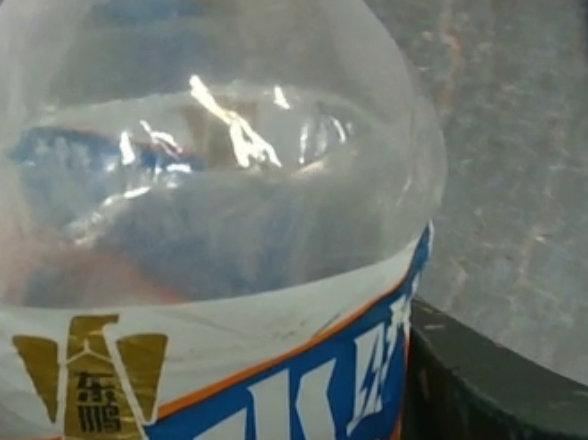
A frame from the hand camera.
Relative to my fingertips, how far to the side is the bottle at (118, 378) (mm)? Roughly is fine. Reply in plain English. 9 mm to the left to line up with the bottle at (118, 378).
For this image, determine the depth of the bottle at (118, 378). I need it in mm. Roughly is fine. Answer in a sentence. The bottle at (118, 378) sits about 78 mm away.
